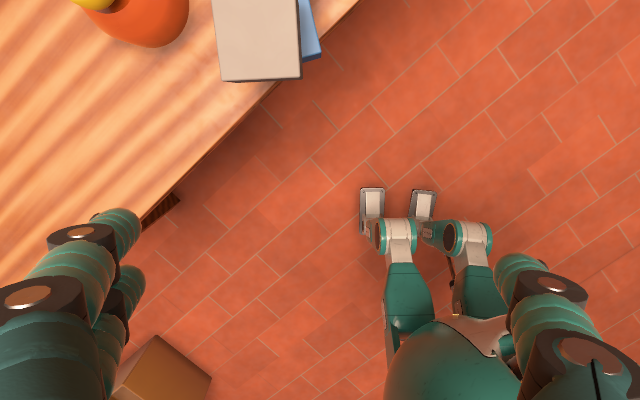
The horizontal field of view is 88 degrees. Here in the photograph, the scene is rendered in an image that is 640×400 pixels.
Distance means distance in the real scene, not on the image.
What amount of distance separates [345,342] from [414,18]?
4.469 ft

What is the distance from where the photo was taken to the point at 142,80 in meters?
0.45

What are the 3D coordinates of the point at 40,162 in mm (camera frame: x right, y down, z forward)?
(-402, -54, 480)

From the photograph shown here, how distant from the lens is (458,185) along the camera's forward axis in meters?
1.32

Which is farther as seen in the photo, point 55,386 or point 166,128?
point 166,128

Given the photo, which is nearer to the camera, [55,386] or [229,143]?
[55,386]

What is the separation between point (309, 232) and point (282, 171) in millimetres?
278

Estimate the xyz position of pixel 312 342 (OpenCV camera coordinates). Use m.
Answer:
(-0.035, 0.662, 1.551)

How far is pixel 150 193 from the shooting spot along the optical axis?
49.4 cm

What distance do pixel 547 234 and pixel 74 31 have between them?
5.322ft

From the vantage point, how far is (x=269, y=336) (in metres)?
1.54

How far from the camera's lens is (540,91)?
1.21 metres

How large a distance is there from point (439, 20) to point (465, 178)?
58.0cm

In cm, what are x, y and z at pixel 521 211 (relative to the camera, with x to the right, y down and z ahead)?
(81.8, 4.7, 135.4)

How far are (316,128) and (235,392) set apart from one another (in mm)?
1339

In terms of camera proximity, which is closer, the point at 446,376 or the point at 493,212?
the point at 446,376

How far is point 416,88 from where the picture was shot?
47.59 inches

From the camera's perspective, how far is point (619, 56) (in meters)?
1.18

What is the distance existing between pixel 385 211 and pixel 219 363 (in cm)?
106.9

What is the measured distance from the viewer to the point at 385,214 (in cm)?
135.7

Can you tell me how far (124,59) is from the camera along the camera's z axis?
438 mm

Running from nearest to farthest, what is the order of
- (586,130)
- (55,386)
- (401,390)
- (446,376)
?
1. (55,386)
2. (446,376)
3. (401,390)
4. (586,130)

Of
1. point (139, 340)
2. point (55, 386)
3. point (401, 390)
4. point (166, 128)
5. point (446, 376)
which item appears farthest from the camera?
point (139, 340)
